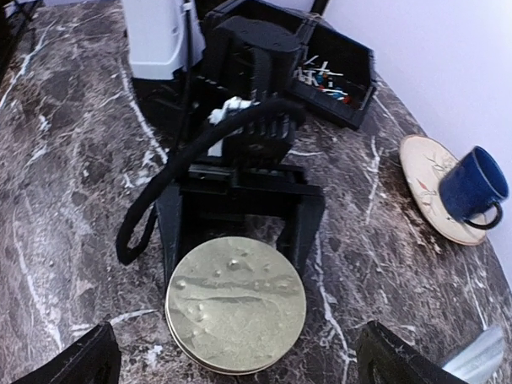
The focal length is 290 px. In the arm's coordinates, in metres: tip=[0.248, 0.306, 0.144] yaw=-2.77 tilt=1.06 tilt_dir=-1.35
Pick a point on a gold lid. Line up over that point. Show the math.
Gold lid: pixel (234, 304)
Where the gripper would land: (212, 349)
Offset right in the image ≈ 0.012 m
Offset up in the image ≈ 0.026 m
Image right, in the arm's axes = (cos(yaw), sin(yaw)) = (cos(-2.77), sin(-2.77)) = (-0.932, -0.363)
Image up, in the arm's axes = (-sin(yaw), cos(yaw)) = (0.363, -0.932)
Move = offset right × image right + offset up × image up = 0.012 × (-0.932, -0.363) + 0.026 × (0.363, -0.932) = (-0.002, -0.029) m
Target = tip + move = (0.248, 0.306) + (-0.002, -0.029) = (0.246, 0.277) m
Distance to move = √((-0.002)² + (-0.029)²) = 0.029 m
Lined up before moving (within 0.02 m)? 0.029 ≥ 0.02, so no
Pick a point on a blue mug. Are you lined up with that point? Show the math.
Blue mug: pixel (473, 188)
Where the gripper would land: (212, 349)
Offset right in the image ≈ 0.338 m
Offset up in the image ≈ 0.163 m
Image right, in the arm's axes = (cos(yaw), sin(yaw)) = (cos(-2.77), sin(-2.77)) = (-0.932, -0.363)
Image up, in the arm's axes = (-sin(yaw), cos(yaw)) = (0.363, -0.932)
Move = offset right × image right + offset up × image up = 0.338 × (-0.932, -0.363) + 0.163 × (0.363, -0.932) = (-0.256, -0.275) m
Target = tip + move = (0.248, 0.306) + (-0.256, -0.275) = (-0.008, 0.031) m
Distance to move = √((-0.256)² + (-0.275)²) = 0.376 m
Lined up (within 0.02 m)? 0.376 ≥ 0.02, so no
